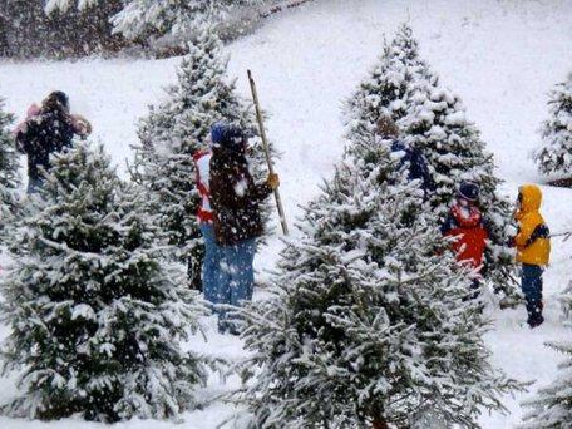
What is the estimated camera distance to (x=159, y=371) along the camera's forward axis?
10849 mm

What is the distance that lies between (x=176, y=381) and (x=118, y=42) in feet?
171

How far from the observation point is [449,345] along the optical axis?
7915mm

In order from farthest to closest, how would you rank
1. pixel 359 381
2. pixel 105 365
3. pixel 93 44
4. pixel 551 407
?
pixel 93 44 > pixel 105 365 > pixel 359 381 > pixel 551 407

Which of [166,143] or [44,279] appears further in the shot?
[166,143]

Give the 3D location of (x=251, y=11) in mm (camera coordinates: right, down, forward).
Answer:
(-1261, -7406, 57460)

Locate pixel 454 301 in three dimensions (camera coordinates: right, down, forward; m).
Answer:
(0.91, 0.47, 8.50)

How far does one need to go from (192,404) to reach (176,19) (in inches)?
1677

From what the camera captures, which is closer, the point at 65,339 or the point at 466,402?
the point at 466,402

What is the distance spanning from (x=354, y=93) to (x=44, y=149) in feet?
51.9

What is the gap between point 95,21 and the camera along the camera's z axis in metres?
62.0

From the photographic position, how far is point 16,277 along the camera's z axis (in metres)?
10.8

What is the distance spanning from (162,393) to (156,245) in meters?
1.32

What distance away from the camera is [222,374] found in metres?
10.9

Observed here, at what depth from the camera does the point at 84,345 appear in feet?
34.1

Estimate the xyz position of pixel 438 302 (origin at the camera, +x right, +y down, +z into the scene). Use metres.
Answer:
(0.79, 0.46, 8.16)

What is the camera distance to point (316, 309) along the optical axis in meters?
8.06

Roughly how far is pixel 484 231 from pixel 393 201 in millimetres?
8279

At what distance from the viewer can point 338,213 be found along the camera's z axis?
8.48 m

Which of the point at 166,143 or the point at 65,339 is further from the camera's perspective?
the point at 166,143

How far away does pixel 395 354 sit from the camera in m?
7.68

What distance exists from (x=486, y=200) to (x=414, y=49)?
543 centimetres

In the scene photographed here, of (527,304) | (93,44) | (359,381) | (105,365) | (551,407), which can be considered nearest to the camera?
(551,407)
